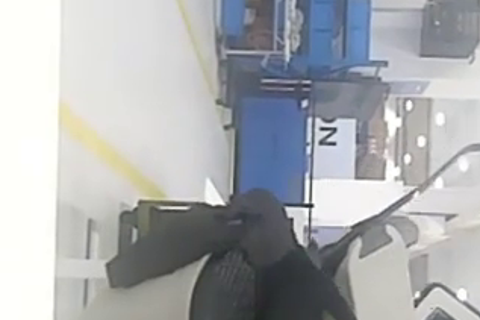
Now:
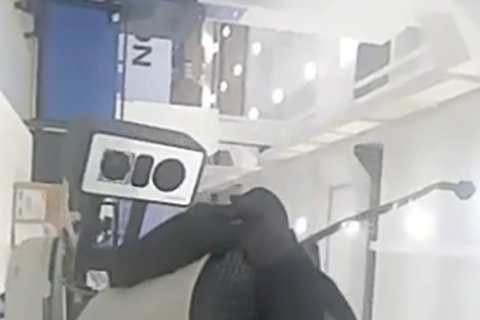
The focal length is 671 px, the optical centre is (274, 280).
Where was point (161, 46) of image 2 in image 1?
[345, 125]
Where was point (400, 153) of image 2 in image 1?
out of view
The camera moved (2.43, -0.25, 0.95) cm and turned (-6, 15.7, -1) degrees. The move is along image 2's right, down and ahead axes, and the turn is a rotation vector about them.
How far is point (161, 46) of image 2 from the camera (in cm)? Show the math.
In image 1: (345, 125)
Lens distortion: small
With the camera's turn undone = (345, 125) rotated by (6, -15.7, 1) degrees = (162, 47)
Shift in x = 162 - 161 = 1 px, too small to triangulate
Depth ~ 596.2 cm
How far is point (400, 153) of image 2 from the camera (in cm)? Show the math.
In image 1: out of view, so can't triangulate
Depth ~ 651.0 cm
